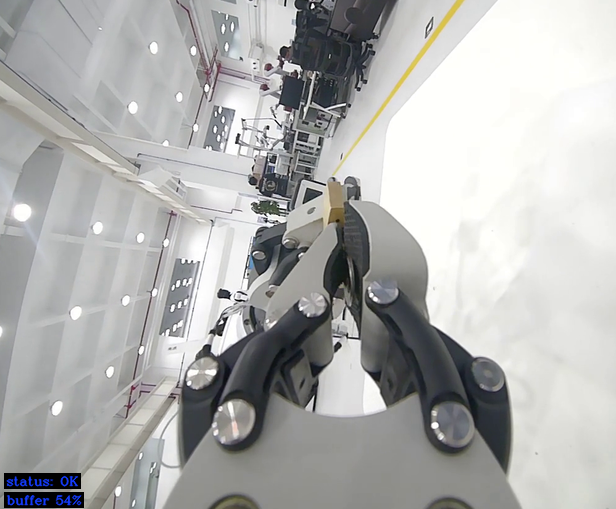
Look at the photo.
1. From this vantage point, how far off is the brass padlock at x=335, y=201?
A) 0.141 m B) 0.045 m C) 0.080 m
A
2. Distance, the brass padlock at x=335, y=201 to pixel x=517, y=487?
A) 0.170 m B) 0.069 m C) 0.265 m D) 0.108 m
C
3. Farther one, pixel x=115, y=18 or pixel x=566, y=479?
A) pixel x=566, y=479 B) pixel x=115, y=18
B
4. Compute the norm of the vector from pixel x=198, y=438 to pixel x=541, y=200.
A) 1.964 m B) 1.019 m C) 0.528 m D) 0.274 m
D
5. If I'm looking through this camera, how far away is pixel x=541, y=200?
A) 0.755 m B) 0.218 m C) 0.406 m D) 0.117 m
B
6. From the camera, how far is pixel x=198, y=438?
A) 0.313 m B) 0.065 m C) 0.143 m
B
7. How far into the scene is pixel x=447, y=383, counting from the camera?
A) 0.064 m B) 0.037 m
A
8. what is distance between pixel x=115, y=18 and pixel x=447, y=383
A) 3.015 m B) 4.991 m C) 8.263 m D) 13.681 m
B
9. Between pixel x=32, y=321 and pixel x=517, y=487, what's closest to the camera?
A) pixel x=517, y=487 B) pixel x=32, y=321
A
